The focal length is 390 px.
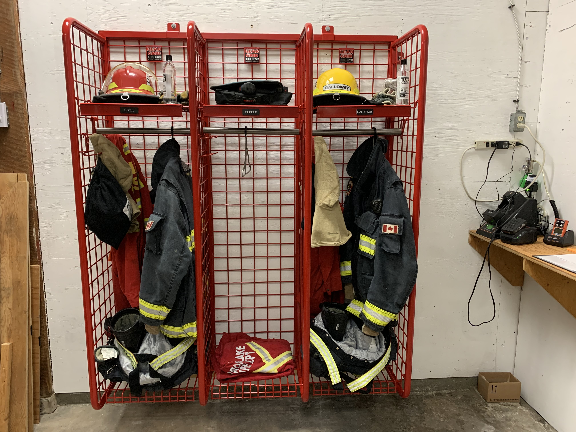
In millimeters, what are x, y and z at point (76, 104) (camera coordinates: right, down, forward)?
(-1036, -543, 1893)

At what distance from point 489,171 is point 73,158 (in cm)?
229

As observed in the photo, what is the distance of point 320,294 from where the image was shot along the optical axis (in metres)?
2.17

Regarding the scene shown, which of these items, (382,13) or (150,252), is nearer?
(150,252)

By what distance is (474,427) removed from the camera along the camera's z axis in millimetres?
2250

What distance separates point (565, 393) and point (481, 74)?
6.12 ft

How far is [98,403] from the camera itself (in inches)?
76.2

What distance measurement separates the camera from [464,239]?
8.04ft

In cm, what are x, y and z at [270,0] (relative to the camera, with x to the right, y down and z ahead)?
(-10, -120, 215)

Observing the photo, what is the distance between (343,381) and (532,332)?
122cm

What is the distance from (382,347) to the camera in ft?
6.72

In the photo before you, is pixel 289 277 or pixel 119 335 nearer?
pixel 119 335

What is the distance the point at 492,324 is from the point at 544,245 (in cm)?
71

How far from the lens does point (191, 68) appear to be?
165 centimetres

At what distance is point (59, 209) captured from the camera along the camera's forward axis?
2240 mm

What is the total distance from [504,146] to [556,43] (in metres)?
0.62

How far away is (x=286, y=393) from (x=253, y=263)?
0.82 metres

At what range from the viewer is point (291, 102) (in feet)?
7.39

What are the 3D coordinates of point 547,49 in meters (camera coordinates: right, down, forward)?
(1.51, -0.97, 2.26)

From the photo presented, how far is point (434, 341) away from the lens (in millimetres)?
2539
